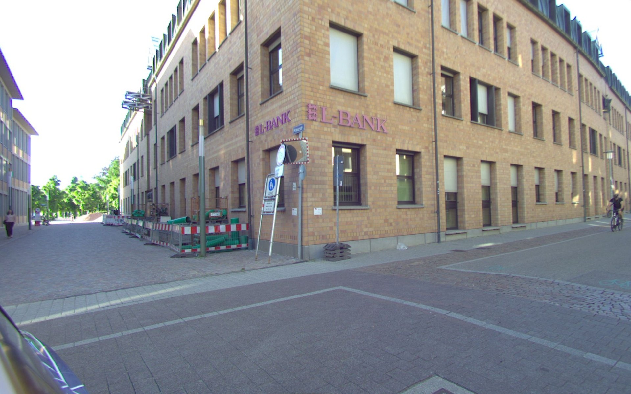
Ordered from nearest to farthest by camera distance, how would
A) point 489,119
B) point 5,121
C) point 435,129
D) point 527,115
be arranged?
point 435,129 → point 489,119 → point 527,115 → point 5,121

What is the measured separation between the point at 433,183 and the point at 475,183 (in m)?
3.30

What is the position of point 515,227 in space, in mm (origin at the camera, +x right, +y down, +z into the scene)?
(10651, 1576, 17034)

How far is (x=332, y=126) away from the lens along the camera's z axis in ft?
33.6

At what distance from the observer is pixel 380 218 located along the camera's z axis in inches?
445

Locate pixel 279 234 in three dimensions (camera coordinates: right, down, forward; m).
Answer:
(-1.02, 1.23, 10.62)

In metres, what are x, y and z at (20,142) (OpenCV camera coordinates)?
(-37.05, -6.64, 41.92)

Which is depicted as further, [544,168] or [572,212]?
[572,212]

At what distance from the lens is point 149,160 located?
32.1m

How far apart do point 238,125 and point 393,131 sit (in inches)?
243

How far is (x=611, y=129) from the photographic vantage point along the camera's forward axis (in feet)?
106

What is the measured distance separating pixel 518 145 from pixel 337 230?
13.4 meters

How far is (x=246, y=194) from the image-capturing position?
503 inches

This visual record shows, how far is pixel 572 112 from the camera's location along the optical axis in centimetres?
2309

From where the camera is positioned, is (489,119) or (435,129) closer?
(435,129)

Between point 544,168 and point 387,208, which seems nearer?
point 387,208

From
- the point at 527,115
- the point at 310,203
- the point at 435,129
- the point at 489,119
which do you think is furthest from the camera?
the point at 527,115

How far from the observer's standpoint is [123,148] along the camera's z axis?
160ft

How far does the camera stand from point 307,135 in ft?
31.0

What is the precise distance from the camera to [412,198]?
42.5 feet

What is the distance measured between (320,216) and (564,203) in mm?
19780

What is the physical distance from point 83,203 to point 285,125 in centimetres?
7798

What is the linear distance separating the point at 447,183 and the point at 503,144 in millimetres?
5131
